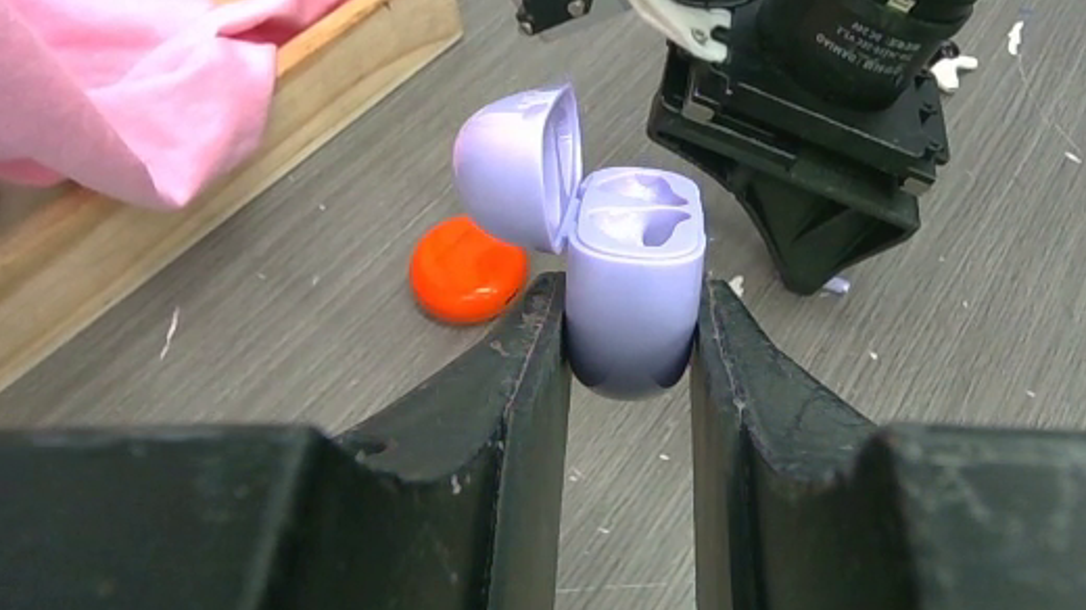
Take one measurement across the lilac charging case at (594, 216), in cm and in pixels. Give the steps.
Actual span ≈ 4.7 cm
Edge pixels: (514, 95), (688, 358)
Span in the image = sqrt((688 - 514)^2 + (358 - 95)^2) = 315 px
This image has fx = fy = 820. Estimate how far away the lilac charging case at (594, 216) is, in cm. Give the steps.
Depth = focal length * actual span / span in the image = 820 * 4.7 / 315 = 12.2 cm
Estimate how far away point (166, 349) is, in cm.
33.6
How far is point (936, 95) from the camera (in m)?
0.293
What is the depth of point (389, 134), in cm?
41.4
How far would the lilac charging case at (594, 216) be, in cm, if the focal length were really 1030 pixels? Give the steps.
Depth = focal length * actual span / span in the image = 1030 * 4.7 / 315 = 15.4 cm
